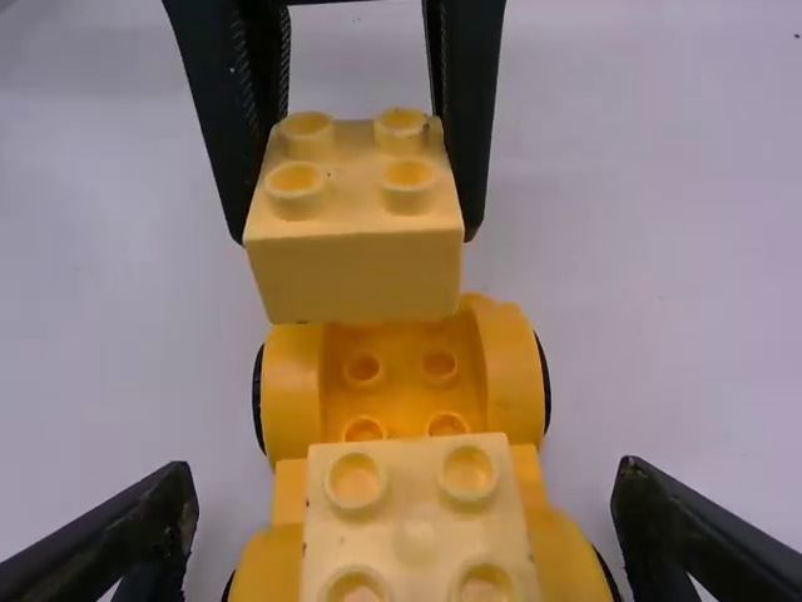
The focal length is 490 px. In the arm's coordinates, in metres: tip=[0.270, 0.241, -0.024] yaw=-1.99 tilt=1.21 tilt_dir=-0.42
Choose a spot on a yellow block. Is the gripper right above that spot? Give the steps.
Yellow block: at (460, 373)
Going straight down, the gripper lands at: (406, 487)
Error right in the picture ≈ 0.012 m
Error up in the picture ≈ 0.021 m
Picture right, in the arm's axes = (cos(yaw), sin(yaw)) = (cos(-1.99), sin(-1.99)) = (-0.407, -0.913)
Picture up, in the arm's axes = (-sin(yaw), cos(yaw)) = (0.913, -0.407)
Move = error right · picture right + error up · picture up = 0.012 · (-0.407, -0.913) + 0.021 · (0.913, -0.407) = (0.014, -0.020) m
New position = tip + move = (0.270, 0.241) + (0.014, -0.020) = (0.284, 0.221) m
Distance to move = √(0.014² + (-0.020)²) = 0.024 m
Lined up (within 0.02 m)? 0.024 ≥ 0.02, so no
